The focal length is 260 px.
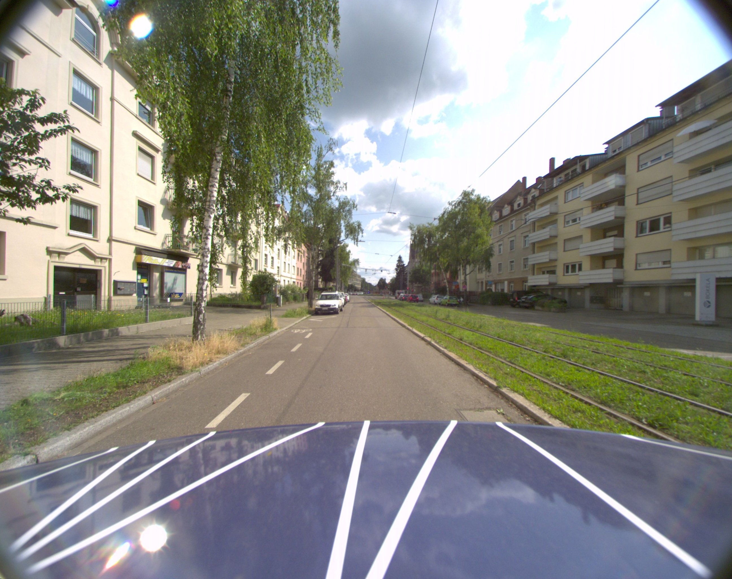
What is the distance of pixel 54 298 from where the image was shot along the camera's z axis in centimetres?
1084

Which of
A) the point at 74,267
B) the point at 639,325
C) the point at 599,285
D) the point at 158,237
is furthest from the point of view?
the point at 599,285

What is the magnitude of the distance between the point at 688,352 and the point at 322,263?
66061 mm

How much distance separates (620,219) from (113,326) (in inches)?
1371

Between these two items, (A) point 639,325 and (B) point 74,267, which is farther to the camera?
(A) point 639,325

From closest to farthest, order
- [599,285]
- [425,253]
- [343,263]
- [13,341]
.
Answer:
1. [13,341]
2. [599,285]
3. [425,253]
4. [343,263]

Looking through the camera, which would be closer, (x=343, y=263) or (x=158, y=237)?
(x=158, y=237)

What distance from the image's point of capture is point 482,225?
3270 centimetres

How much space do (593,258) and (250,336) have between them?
1292 inches

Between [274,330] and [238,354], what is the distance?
11.2 feet

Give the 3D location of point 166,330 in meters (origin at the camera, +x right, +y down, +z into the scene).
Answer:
(-7.40, 1.40, 9.47)

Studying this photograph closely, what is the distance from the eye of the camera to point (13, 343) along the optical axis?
5580 mm

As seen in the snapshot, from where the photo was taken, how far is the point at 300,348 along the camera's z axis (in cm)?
774

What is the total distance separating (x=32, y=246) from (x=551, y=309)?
110ft

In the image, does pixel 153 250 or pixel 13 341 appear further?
pixel 153 250

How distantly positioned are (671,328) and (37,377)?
77.5 ft

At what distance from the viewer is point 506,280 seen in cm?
4140

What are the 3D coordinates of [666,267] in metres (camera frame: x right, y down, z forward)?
(23.37, -1.94, 20.10)

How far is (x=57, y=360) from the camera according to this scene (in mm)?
5651

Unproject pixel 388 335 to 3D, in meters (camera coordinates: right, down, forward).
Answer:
(0.76, 1.56, 9.30)

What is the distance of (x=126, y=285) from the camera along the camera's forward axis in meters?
14.3

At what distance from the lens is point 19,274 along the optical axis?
32.4 feet

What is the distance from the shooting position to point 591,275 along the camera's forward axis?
25215 millimetres
